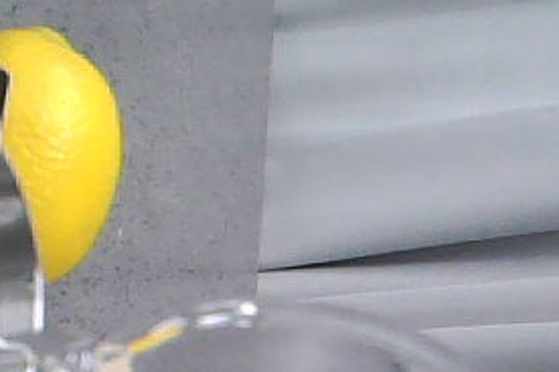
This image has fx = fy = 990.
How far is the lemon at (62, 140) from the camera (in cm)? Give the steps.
True span ≈ 6.9 cm
Edges: (34, 29), (89, 246)
Apparent span = √((89 - 34)² + (246 - 29)²) = 224 px
Distance from the camera = focal length × true span / apparent span = 990 × 6.9 / 224 = 30.5 cm
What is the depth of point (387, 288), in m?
0.657
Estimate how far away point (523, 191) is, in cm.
63.5
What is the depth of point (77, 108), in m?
0.303
